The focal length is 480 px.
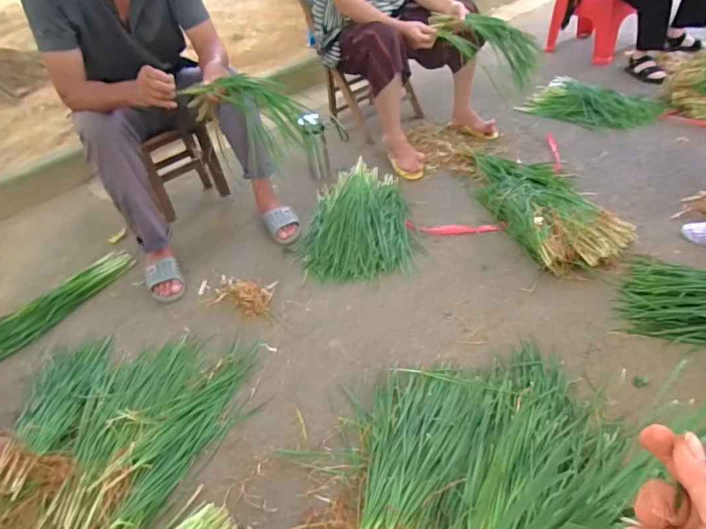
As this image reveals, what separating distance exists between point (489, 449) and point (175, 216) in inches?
49.59

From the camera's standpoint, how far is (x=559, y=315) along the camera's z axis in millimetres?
1147

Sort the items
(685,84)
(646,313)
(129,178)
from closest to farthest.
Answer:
(646,313) < (129,178) < (685,84)

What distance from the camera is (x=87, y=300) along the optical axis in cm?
138.6

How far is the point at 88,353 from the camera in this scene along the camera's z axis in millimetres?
1245

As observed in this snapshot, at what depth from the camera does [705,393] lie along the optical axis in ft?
3.165

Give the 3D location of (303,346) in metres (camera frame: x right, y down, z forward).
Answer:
(-0.121, 0.204, 1.184)

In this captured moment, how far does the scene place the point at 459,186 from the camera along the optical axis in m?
1.648

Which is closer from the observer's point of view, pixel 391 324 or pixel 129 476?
pixel 129 476

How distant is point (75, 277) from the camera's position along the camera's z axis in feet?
4.730

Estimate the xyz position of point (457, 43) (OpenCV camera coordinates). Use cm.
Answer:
(35.4, -74.7, 159.3)

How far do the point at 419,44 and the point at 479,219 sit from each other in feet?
2.131

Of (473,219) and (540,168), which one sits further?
(540,168)

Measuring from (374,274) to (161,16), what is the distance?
90.3 cm

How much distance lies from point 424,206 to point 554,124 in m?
0.735

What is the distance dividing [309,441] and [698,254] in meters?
1.160

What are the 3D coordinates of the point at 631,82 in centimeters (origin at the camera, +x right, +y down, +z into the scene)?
(133.3, -86.7, 221.5)

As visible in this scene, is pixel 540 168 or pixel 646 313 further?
pixel 540 168

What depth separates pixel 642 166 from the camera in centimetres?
159.0

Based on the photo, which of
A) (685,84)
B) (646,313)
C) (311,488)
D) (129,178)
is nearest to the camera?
(311,488)

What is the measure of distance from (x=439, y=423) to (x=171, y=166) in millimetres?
1311

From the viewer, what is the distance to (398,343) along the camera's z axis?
1.161 m

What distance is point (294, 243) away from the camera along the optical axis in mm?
1496
